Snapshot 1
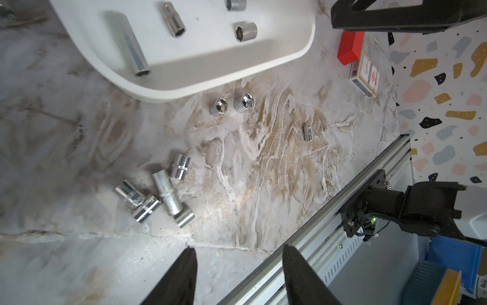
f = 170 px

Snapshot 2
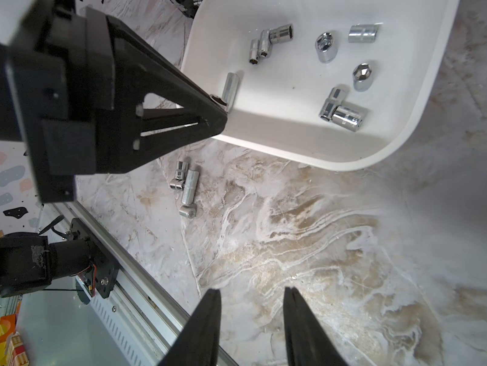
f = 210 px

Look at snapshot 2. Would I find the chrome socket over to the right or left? right
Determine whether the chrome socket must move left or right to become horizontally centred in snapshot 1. right
